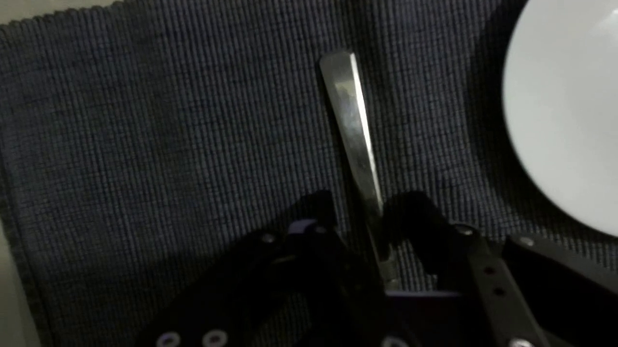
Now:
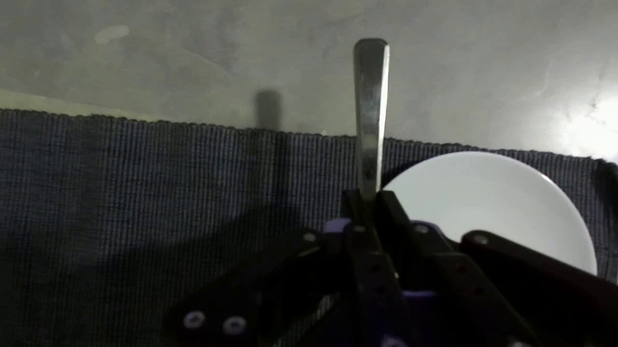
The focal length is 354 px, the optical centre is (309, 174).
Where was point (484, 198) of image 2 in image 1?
out of view
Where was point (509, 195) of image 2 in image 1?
out of view
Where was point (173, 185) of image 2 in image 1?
[261, 61]
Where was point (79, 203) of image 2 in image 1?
[152, 114]
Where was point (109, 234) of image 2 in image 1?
[201, 143]
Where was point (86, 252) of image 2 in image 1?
[180, 172]
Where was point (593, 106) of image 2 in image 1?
out of view
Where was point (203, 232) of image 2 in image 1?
[316, 111]
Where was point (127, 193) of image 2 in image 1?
[207, 86]
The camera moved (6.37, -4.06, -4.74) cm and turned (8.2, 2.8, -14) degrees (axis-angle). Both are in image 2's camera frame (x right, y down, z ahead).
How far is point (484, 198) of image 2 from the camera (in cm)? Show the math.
In image 1: out of view, so can't triangulate
Estimated depth ≈ 20.7 cm
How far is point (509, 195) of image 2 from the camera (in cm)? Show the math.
In image 1: out of view, so can't triangulate
Estimated depth ≈ 20.6 cm
